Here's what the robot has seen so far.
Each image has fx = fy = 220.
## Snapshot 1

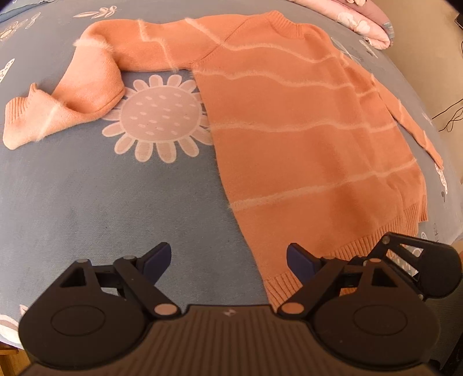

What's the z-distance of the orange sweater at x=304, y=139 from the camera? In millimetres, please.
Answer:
around 262 mm
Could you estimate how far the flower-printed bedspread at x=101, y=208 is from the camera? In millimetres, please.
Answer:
around 180 mm
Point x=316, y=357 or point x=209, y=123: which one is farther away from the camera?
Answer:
point x=209, y=123
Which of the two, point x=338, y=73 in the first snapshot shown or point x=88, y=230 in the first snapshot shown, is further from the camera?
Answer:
point x=338, y=73 in the first snapshot shown
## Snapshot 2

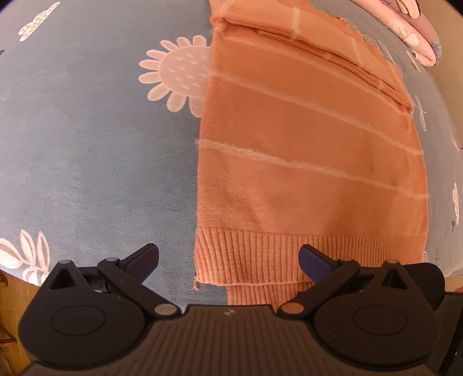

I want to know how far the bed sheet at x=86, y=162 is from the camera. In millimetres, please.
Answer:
around 185 mm
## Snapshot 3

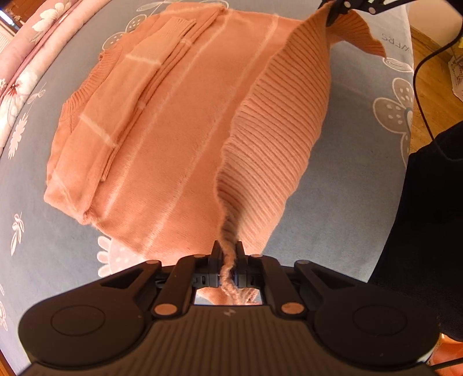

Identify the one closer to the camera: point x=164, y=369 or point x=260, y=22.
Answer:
point x=164, y=369
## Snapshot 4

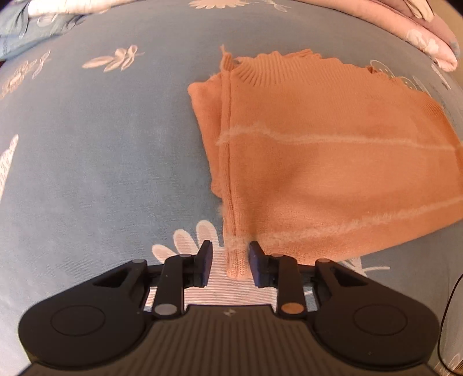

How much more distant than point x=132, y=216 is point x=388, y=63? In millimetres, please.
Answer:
around 130 mm
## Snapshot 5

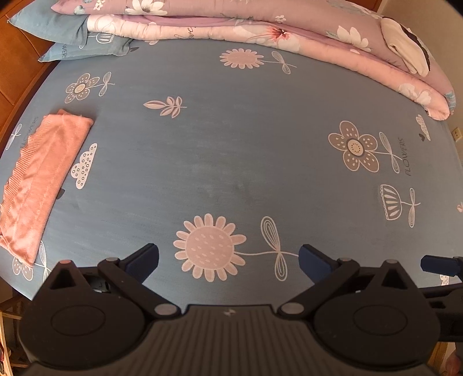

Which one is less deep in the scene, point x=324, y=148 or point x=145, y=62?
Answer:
point x=324, y=148
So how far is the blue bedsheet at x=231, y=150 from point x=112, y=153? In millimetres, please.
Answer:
around 310 mm
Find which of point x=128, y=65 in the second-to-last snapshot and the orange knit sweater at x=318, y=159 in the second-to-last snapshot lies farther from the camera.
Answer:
point x=128, y=65 in the second-to-last snapshot
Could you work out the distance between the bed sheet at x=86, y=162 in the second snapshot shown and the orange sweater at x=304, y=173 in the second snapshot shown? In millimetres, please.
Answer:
around 235 mm
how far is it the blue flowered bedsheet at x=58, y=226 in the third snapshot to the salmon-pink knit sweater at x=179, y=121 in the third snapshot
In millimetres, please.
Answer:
around 283 mm
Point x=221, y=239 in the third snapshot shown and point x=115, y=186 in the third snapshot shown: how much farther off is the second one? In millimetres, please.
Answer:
around 139 mm
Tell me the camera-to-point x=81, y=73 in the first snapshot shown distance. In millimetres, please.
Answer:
around 176 mm
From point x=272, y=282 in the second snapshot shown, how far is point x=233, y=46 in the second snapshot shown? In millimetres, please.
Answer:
around 292 mm
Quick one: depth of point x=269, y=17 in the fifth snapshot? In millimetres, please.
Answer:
around 528 mm
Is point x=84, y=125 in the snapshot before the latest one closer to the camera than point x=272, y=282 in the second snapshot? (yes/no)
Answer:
no
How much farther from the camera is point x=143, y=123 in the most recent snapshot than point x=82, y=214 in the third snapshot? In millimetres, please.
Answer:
275 mm
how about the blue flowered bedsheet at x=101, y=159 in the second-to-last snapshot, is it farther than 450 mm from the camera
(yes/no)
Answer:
no
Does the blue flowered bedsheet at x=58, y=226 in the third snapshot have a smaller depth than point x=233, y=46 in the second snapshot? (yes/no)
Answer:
no
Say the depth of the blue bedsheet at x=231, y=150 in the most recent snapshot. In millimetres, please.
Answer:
around 510 mm
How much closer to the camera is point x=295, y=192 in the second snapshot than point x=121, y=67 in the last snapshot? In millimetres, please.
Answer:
379 mm
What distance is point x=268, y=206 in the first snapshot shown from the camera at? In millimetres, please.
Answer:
around 221 mm
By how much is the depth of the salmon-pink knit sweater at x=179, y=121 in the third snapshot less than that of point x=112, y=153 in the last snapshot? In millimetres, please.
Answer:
229 mm
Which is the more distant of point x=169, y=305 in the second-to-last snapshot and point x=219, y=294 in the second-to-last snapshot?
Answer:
point x=219, y=294 in the second-to-last snapshot
